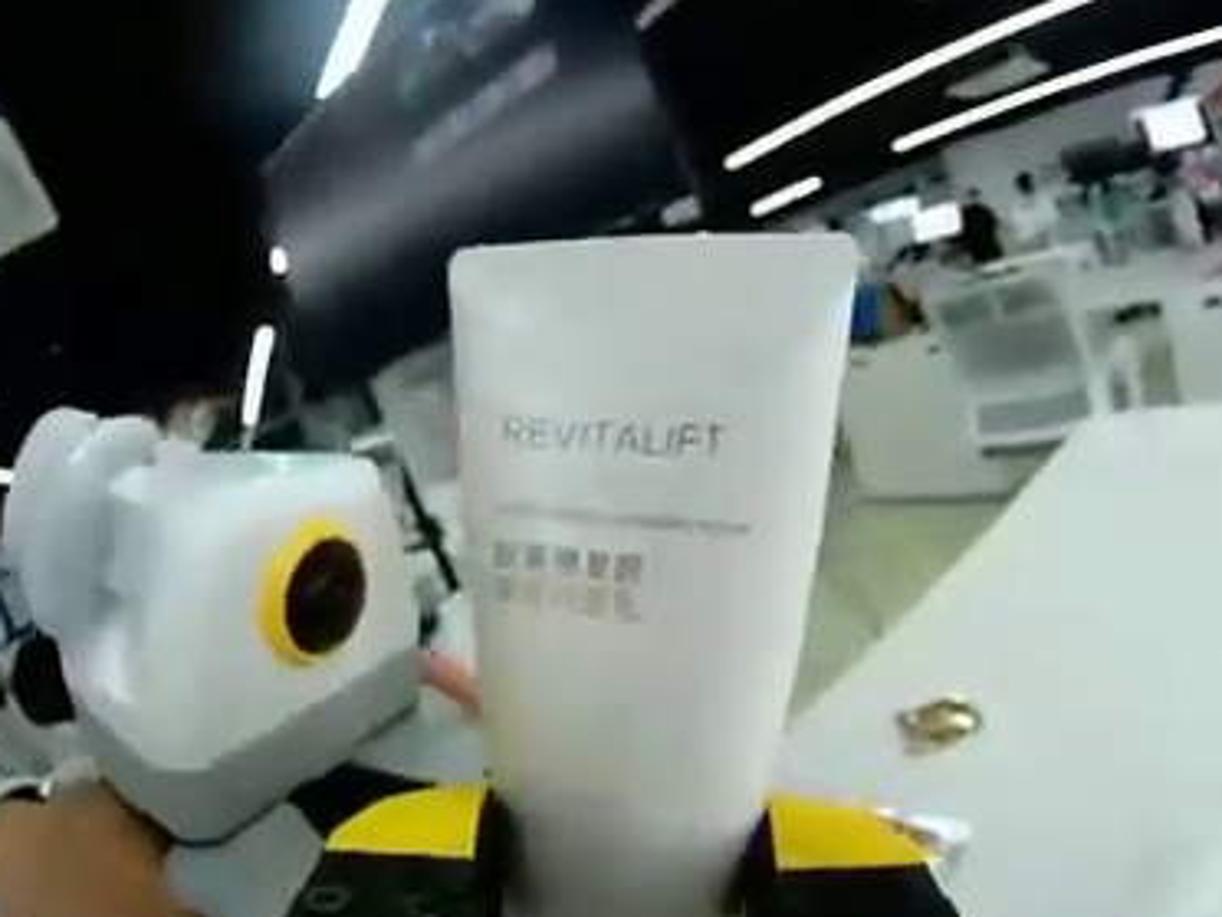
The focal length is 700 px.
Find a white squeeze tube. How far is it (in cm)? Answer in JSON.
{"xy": [648, 382], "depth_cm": 7.4}
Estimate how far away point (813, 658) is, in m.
2.101
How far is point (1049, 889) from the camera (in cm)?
29.0
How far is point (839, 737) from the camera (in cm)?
52.6
